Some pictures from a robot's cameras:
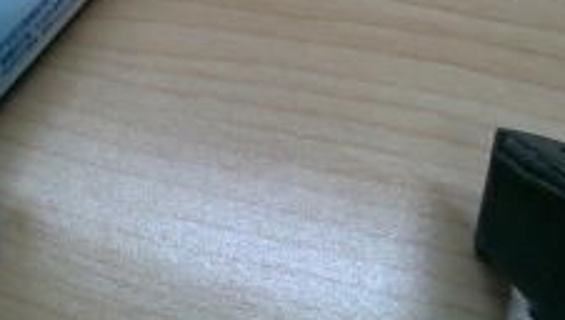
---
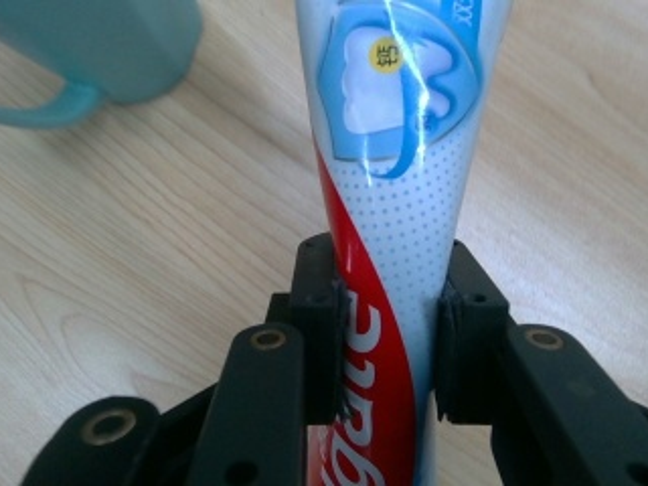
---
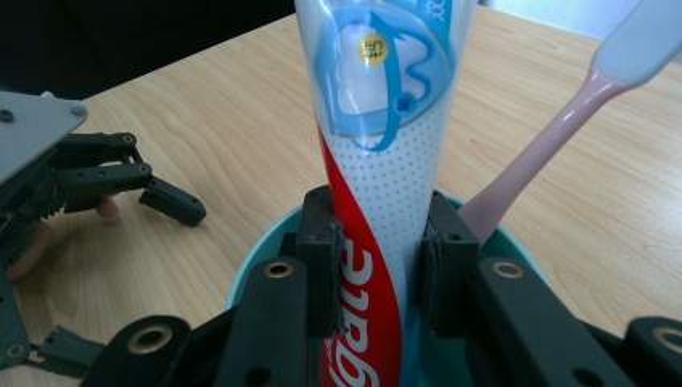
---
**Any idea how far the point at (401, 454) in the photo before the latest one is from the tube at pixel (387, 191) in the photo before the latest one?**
Best guess: 4.9 centimetres.

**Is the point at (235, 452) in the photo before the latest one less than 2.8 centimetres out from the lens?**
No

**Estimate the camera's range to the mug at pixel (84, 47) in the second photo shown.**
16.2 centimetres from the camera.

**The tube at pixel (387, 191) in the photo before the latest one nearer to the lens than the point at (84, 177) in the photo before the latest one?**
Yes

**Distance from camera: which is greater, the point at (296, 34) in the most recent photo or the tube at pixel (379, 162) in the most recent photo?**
The point at (296, 34) in the most recent photo.

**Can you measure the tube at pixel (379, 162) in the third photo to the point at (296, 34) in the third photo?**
Close to 40.4 centimetres.

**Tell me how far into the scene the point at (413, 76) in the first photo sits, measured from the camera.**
It's about 12.4 centimetres away.

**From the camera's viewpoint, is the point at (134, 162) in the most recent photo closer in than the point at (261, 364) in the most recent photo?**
No

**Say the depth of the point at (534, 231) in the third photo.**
Roughly 21.6 centimetres.

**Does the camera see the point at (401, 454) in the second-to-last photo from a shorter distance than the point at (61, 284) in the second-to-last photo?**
Yes

